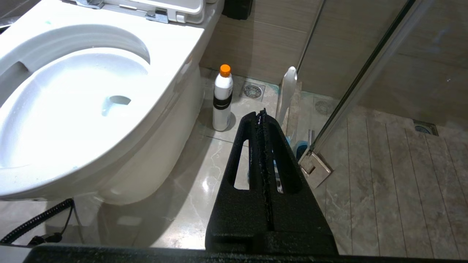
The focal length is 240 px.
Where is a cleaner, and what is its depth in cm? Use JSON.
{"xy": [222, 98], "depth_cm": 76.8}
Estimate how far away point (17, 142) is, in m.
0.453
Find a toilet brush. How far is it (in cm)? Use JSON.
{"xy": [287, 91], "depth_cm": 49.4}
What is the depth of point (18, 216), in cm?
69.0
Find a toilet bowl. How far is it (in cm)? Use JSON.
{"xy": [70, 106], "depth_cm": 57.8}
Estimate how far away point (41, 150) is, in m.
0.475
